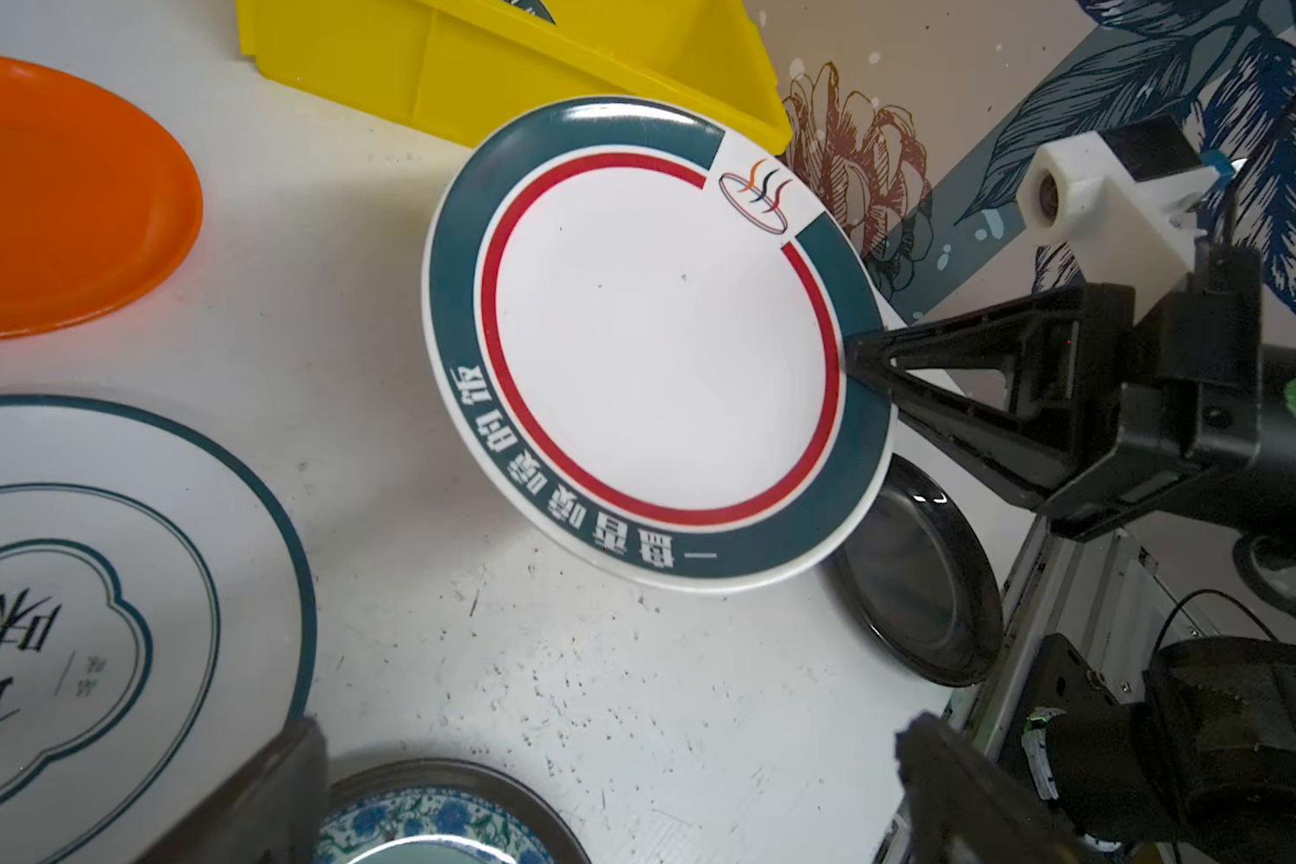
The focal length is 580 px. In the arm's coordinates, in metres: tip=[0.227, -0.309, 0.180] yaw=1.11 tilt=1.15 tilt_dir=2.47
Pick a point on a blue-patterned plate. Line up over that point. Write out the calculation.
Blue-patterned plate: pixel (445, 848)
Where the gripper would land: (418, 811)
Offset right in the image ≈ 0.012 m
Offset up in the image ≈ -0.010 m
Image right, in the arm's axes = (cos(yaw), sin(yaw)) = (cos(1.11), sin(1.11)) = (0.445, 0.896)
Image up, in the arm's axes = (-sin(yaw), cos(yaw)) = (-0.896, 0.445)
Move = offset right * image right + offset up * image up = 0.012 * (0.445, 0.896) + (-0.010) * (-0.896, 0.445) = (0.014, 0.006) m
Goal = tip + move = (0.227, -0.309) + (0.014, 0.006) = (0.241, -0.303) m
Length of the move = sqrt(0.014^2 + 0.006^2) = 0.015 m
Lined up before the move (within 0.02 m)? 0.015 < 0.02, so yes
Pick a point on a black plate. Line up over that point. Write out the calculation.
Black plate: pixel (911, 564)
Where the gripper would land: (418, 811)
Offset right in the image ≈ 0.305 m
Offset up in the image ≈ 0.142 m
Image right, in the arm's axes = (cos(yaw), sin(yaw)) = (cos(1.11), sin(1.11)) = (0.445, 0.896)
Image up, in the arm's axes = (-sin(yaw), cos(yaw)) = (-0.896, 0.445)
Move = offset right * image right + offset up * image up = 0.305 * (0.445, 0.896) + 0.142 * (-0.896, 0.445) = (0.008, 0.336) m
Goal = tip + move = (0.227, -0.309) + (0.008, 0.336) = (0.235, 0.027) m
Length of the move = sqrt(0.008^2 + 0.336^2) = 0.336 m
Lined up before the move (within 0.02 m)? 0.336 >= 0.02, so no
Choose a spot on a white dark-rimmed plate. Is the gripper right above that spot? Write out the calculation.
White dark-rimmed plate: pixel (646, 291)
Where the gripper would land: (418, 811)
Offset right in the image ≈ 0.033 m
Offset up in the image ≈ 0.152 m
Image right, in the arm's axes = (cos(yaw), sin(yaw)) = (cos(1.11), sin(1.11)) = (0.445, 0.896)
Image up, in the arm's axes = (-sin(yaw), cos(yaw)) = (-0.896, 0.445)
Move = offset right * image right + offset up * image up = 0.033 * (0.445, 0.896) + 0.152 * (-0.896, 0.445) = (-0.122, 0.097) m
Goal = tip + move = (0.227, -0.309) + (-0.122, 0.097) = (0.105, -0.212) m
Length of the move = sqrt((-0.122)^2 + 0.097^2) = 0.156 m
Lined up (within 0.02 m)? 0.156 >= 0.02, so no
